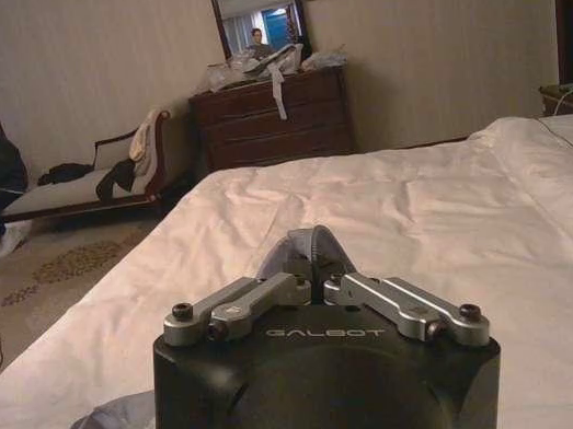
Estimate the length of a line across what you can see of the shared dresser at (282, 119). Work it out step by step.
True span ≈ 115.0 cm
Opposite edges: (200, 132), (348, 109)
Apparent span = √((348 - 200)² + (132 - 109)²) = 150 px
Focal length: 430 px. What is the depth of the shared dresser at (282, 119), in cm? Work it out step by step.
Depth = focal length · true span / apparent span = 430 · 115.0 / 150 = 329.7 cm
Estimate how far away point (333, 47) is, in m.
3.47
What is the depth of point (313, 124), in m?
3.17
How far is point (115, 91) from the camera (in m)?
3.89
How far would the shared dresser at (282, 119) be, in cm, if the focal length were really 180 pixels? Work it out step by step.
Depth = focal length · true span / apparent span = 180 · 115.0 / 150 = 138.0 cm
